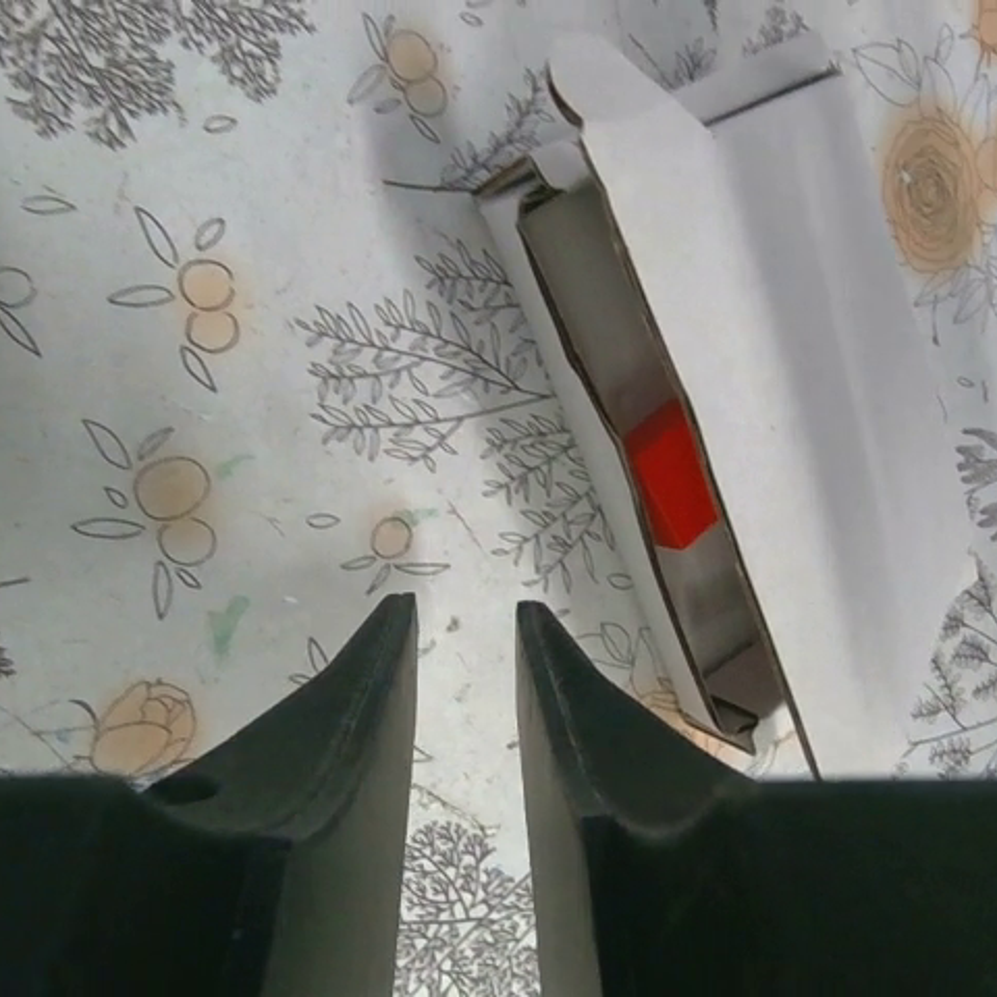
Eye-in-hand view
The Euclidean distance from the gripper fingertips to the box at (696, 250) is seven centimetres.
